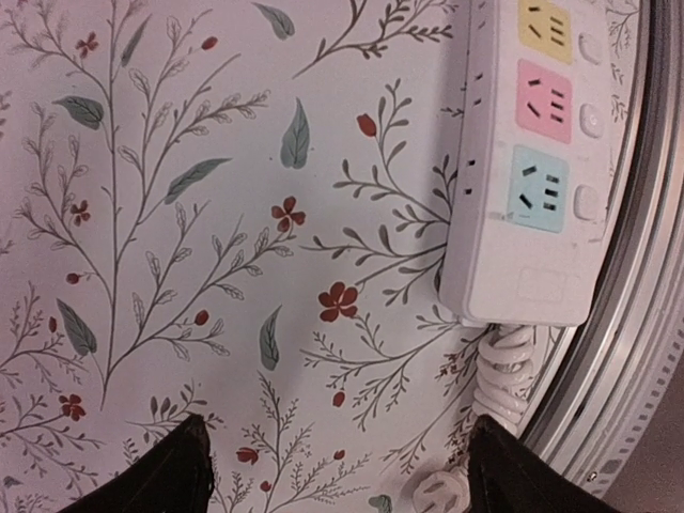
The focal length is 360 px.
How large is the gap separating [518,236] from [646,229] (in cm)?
14.4

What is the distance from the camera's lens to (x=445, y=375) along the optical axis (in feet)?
0.59

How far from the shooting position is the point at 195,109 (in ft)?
0.48

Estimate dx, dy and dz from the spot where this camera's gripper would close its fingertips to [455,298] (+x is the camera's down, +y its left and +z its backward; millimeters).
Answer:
(-32, -49, -56)

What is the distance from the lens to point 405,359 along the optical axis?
0.17 meters

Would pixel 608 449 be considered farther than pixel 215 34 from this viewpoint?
Yes

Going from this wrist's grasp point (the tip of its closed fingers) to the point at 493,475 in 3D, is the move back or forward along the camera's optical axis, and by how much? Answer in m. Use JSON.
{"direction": "back", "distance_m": 0.017}

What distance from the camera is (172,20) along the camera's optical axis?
14.0 cm

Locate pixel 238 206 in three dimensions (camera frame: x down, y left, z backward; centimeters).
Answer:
(-1.9, 4.4, -15.6)

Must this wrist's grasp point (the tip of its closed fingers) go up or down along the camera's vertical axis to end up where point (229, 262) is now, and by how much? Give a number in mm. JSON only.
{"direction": "up", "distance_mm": 47}

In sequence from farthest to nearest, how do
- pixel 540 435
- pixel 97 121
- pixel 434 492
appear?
pixel 540 435, pixel 434 492, pixel 97 121

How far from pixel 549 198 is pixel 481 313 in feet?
0.20

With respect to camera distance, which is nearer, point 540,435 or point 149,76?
point 149,76

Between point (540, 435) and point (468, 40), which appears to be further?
point (540, 435)

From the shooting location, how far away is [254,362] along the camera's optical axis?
0.17 m

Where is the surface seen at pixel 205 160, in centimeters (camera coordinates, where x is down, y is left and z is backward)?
(-4.0, 5.9, -15.1)

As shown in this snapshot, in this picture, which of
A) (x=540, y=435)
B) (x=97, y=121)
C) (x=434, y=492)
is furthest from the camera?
(x=540, y=435)

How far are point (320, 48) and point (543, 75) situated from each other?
0.343 ft

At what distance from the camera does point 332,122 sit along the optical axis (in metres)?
0.16

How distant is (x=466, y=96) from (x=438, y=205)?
0.181 feet

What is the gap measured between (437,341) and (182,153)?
5.98 inches

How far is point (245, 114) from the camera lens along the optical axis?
15.1 cm

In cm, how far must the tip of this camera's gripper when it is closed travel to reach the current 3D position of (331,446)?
9.7

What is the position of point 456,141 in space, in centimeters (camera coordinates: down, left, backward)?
(-5.3, -5.7, -16.5)

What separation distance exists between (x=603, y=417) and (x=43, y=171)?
15.33 inches

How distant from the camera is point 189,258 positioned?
15.5cm

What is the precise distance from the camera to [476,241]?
0.14 meters
